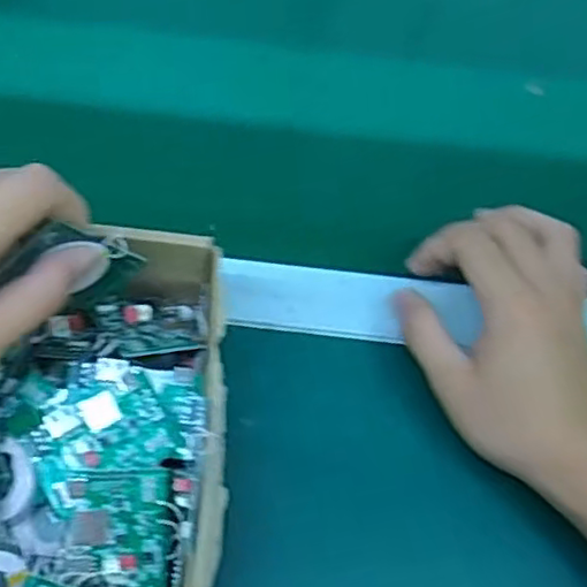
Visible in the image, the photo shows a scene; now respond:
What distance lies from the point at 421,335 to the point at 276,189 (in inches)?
19.57

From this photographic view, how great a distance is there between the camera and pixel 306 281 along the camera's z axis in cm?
42.7

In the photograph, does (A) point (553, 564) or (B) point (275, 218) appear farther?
(B) point (275, 218)

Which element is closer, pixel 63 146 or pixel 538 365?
pixel 538 365

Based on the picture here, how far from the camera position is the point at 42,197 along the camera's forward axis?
27.7 cm

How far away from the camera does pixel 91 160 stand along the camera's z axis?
83.0cm

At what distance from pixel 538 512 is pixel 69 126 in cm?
62.8

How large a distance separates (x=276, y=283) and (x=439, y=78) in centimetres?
46.5

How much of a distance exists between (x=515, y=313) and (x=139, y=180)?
57.1 centimetres

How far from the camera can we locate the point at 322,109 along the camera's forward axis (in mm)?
812

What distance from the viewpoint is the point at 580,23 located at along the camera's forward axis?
74.5 centimetres

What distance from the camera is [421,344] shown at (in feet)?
1.267

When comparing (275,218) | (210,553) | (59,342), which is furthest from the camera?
(275,218)

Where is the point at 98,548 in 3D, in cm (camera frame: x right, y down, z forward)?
(-8.3, 10.8, 30.7)

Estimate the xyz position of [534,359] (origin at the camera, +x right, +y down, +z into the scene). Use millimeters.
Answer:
(115, 32, 366)

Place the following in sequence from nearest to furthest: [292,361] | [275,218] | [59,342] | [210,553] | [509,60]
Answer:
[210,553], [59,342], [292,361], [509,60], [275,218]

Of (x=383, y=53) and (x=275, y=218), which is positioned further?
(x=275, y=218)

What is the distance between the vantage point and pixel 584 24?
74.6cm

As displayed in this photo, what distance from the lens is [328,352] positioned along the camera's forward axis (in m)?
0.417

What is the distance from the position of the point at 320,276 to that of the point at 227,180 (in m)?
0.439

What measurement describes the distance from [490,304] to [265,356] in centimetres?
12.4

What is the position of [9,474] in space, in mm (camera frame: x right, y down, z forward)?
(-125, 80, 315)

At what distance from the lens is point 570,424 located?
365mm
